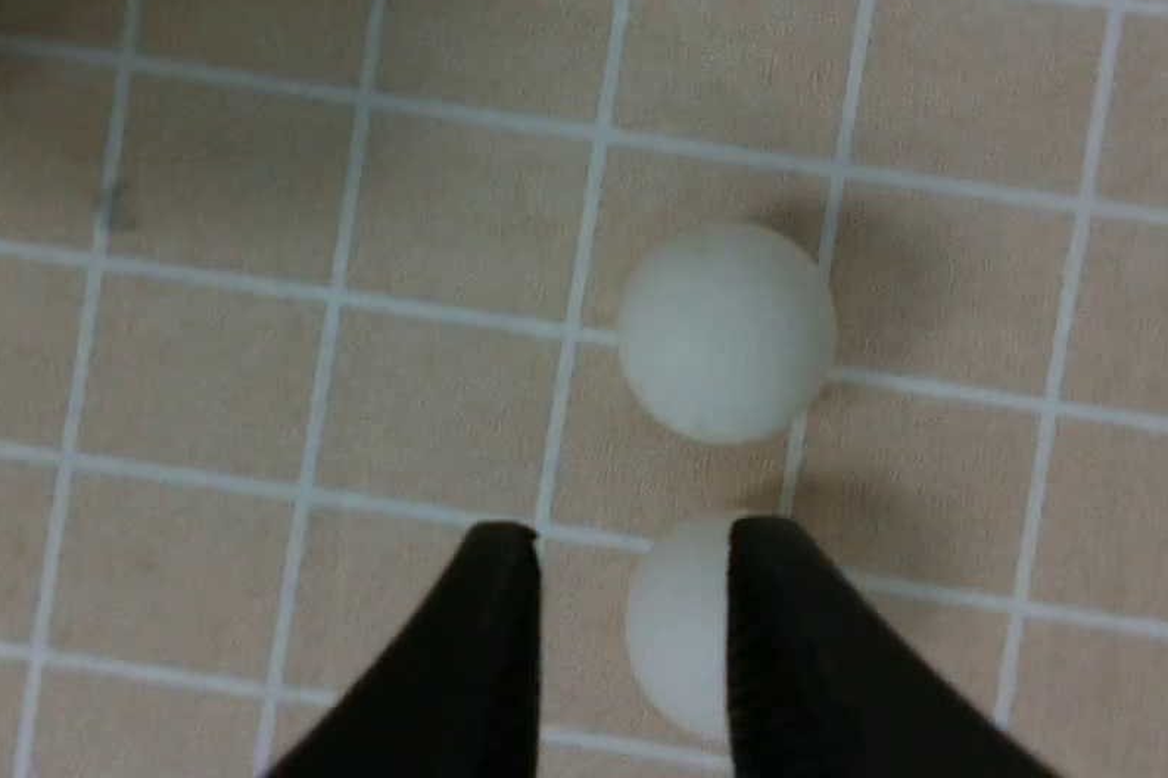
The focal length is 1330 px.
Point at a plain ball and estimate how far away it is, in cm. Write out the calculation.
Position in the image: (726, 308)
Opposite edges: (727, 224), (727, 444)
Size in pixels = 444 - 224 = 220 px
Actual size ≈ 3.9 cm
Distance from the camera = focal length · actual size / size in pixels = 1330 · 3.9 / 220 = 23.6 cm
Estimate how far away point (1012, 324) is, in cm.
26.4
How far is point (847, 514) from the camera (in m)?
0.266
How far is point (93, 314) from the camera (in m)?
0.266
